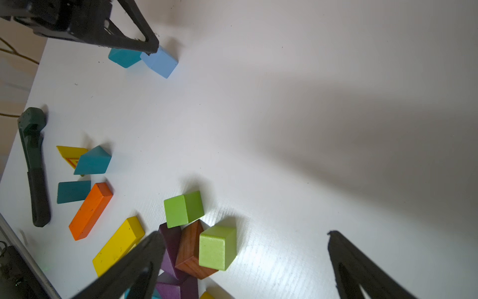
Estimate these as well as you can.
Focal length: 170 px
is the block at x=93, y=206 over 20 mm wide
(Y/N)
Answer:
Y.
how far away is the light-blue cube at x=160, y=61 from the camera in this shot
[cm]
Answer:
22.9 cm.
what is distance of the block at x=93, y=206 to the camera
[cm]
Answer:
25.2 cm.
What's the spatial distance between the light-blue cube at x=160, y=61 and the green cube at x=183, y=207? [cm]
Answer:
18.3 cm.
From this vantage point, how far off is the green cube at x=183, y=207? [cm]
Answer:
18.3 cm.
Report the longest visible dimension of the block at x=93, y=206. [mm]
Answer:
92 mm.
